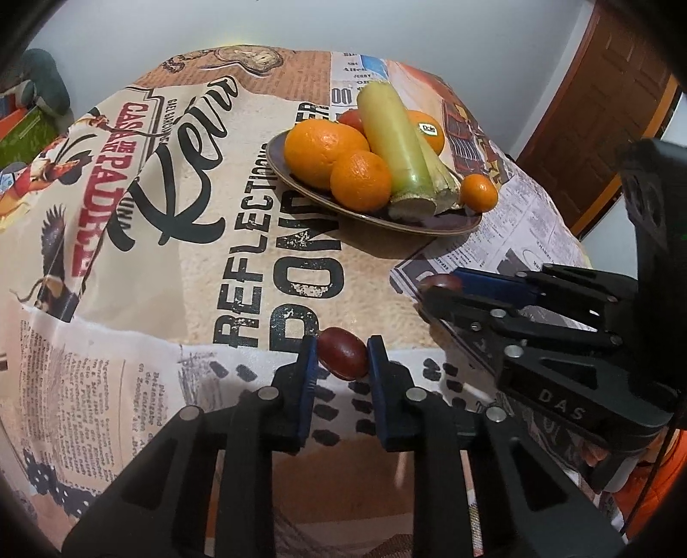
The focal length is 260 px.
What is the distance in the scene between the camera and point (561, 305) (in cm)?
11.6

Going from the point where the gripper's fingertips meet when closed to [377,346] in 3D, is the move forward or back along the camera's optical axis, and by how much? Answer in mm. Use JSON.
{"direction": "back", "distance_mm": 20}

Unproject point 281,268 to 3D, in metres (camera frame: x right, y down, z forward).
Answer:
(-0.037, -0.004, 0.151)

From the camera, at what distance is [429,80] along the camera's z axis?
16.13 inches

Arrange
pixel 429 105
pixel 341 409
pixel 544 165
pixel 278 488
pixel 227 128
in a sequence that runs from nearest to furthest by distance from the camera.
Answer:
pixel 278 488, pixel 341 409, pixel 227 128, pixel 429 105, pixel 544 165

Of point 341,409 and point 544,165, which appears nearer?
point 341,409

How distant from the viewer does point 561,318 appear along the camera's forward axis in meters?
0.187

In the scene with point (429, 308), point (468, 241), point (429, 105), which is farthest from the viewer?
point (429, 105)

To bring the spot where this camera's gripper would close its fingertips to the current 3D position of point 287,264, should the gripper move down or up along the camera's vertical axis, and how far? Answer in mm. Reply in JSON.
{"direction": "up", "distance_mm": 42}

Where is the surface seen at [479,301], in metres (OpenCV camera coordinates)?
(0.067, 0.013, 0.119)

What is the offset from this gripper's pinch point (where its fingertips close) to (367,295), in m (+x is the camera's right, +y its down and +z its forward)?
(0.014, -0.024, 0.024)

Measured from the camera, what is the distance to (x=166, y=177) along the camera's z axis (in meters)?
0.162

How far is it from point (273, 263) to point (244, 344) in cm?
5.2

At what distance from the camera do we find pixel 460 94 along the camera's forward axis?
1.233m

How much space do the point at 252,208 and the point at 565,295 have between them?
0.207 meters

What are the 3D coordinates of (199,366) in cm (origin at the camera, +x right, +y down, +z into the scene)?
(-7.1, 4.4, 11.0)

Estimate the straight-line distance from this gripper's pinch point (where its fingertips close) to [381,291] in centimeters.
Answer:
4.5

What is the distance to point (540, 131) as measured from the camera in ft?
4.582

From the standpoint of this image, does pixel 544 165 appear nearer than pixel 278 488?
No

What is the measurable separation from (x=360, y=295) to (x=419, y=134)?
0.472 ft

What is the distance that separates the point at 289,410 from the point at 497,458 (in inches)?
2.43

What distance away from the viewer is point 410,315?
0.153m

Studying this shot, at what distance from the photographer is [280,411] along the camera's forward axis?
7.2 centimetres

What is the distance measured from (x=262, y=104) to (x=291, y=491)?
374 mm

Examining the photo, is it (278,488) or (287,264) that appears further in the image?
(287,264)

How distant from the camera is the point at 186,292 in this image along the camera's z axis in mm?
131

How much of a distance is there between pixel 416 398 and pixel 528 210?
316mm
